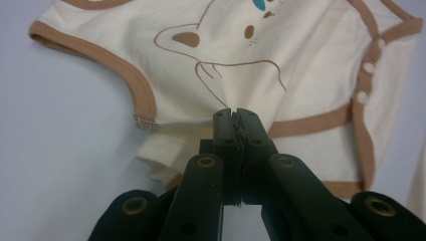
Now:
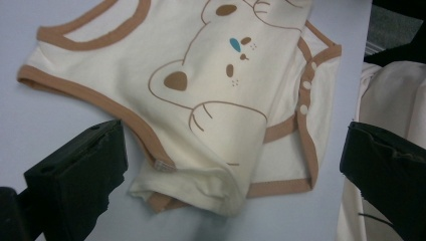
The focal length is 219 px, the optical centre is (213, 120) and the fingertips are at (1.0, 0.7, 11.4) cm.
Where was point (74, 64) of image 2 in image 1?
[85, 22]
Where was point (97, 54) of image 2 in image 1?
[109, 13]
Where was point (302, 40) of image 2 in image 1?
[369, 12]
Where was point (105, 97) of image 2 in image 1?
[108, 52]
